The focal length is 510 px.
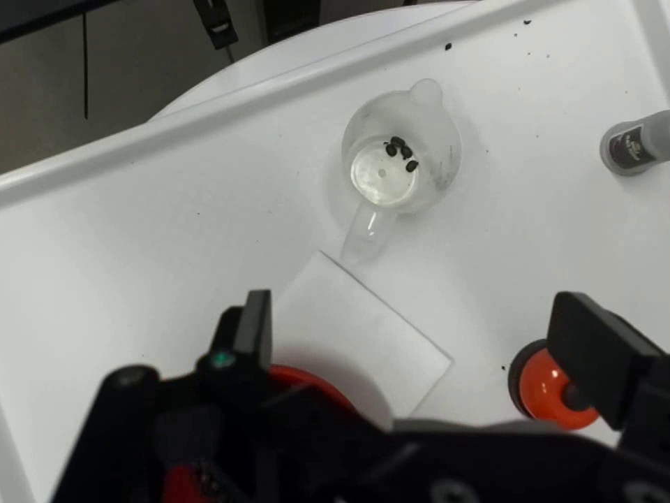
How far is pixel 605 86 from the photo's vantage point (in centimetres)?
45.2

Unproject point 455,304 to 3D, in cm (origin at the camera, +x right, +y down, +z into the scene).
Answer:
(10.4, 4.6, 44.8)

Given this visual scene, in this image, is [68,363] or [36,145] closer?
[68,363]

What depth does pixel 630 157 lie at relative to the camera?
416 mm

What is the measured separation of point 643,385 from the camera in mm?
108

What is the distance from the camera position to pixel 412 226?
1.466 feet

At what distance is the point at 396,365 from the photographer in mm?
445

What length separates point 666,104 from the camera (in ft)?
1.461

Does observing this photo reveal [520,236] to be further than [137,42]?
No

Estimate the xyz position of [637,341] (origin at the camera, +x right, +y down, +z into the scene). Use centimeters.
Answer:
(7.6, 2.3, 13.2)

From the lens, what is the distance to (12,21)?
14.60 inches

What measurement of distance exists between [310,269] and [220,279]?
7.9cm

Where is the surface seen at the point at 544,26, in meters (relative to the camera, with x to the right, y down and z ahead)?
(0.180, -0.193, 0.450)

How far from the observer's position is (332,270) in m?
0.443

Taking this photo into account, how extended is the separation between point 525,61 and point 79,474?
0.467 metres

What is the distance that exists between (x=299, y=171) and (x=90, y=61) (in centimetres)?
103.9

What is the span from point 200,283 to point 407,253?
0.595 ft

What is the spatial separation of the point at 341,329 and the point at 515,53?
0.281 m

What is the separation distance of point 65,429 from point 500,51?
0.497m

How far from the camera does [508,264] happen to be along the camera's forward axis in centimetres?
45.0

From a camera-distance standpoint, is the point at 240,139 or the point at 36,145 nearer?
the point at 240,139
